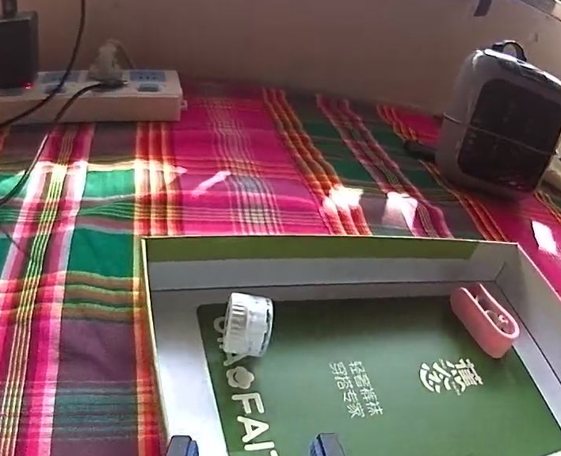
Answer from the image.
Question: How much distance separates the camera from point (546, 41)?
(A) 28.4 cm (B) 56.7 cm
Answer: (B)

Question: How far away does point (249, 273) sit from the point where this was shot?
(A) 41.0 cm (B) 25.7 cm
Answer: (B)

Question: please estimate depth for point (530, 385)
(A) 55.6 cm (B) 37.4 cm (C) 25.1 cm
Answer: (C)

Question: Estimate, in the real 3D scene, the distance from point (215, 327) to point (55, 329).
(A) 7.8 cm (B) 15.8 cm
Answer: (A)

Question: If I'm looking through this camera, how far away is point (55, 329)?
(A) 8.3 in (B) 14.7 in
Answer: (A)

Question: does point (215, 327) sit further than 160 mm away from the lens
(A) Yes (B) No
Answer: (A)

